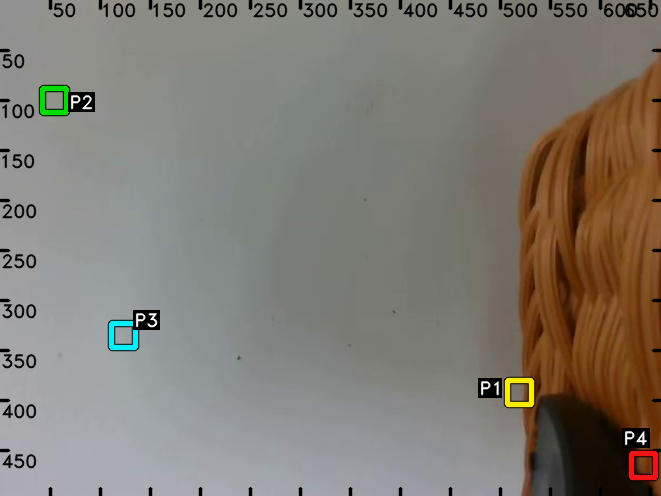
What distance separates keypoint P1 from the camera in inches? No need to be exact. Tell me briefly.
It's 10 inches away.

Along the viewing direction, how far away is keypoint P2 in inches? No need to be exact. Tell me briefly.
About 8 inches.

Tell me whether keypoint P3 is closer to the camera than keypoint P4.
no

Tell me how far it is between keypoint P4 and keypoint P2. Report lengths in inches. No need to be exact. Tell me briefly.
Roughly 7 inches.

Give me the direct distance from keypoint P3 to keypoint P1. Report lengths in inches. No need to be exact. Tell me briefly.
Looks like 6 inches.

